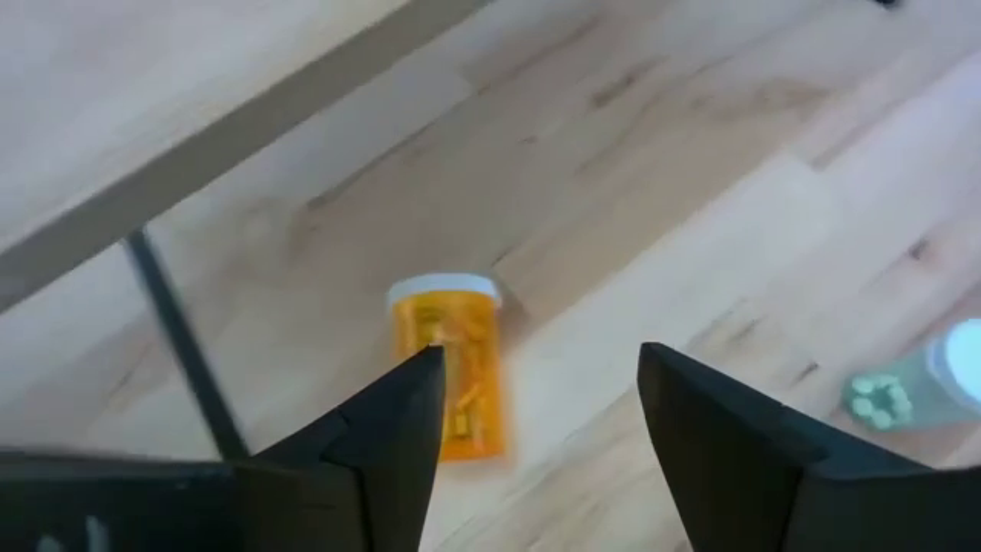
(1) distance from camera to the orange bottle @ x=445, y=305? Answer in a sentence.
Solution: The z-distance from the camera to the orange bottle is 7.8 inches.
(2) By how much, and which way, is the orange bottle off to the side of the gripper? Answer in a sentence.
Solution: The left-right offset of the orange bottle with respect to the end effector is 1.2 inches to the left.
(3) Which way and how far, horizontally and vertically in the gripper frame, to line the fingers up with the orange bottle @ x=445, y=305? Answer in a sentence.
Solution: It's 1.2 inches to the left and 0.9 inches down in the gripper's frame.
